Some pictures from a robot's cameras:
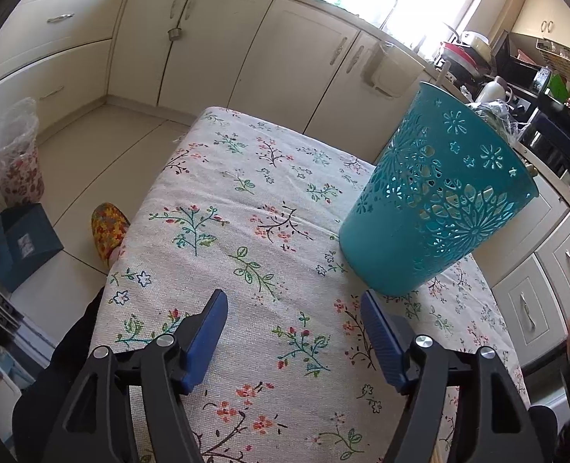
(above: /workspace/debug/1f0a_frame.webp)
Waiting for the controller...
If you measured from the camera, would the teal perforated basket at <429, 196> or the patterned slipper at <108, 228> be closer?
teal perforated basket

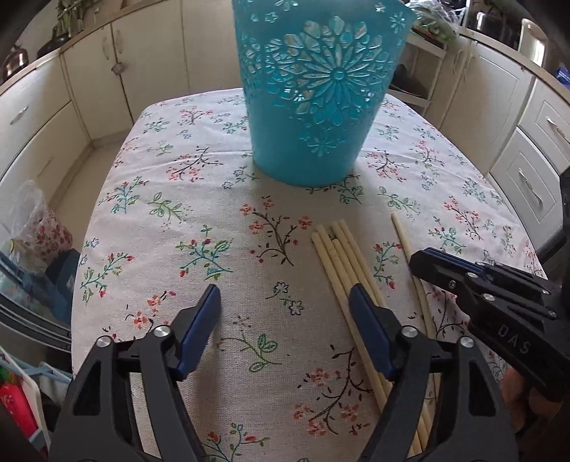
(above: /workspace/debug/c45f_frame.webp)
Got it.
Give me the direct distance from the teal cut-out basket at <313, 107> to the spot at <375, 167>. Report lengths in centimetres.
11.8

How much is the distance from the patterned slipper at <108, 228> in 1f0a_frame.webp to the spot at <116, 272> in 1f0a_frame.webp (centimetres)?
45.9

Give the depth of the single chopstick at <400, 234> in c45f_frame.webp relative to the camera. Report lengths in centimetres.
15.8

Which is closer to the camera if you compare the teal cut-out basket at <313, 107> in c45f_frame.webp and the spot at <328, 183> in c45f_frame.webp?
teal cut-out basket at <313, 107> in c45f_frame.webp

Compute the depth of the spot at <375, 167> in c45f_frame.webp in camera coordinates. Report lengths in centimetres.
20.8

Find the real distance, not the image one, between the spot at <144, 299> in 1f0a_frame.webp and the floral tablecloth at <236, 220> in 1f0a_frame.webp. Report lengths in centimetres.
9.3

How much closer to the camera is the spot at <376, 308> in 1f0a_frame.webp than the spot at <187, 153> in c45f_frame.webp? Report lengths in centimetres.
10.6

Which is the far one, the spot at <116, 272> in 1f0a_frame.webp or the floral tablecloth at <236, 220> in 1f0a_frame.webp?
floral tablecloth at <236, 220> in 1f0a_frame.webp

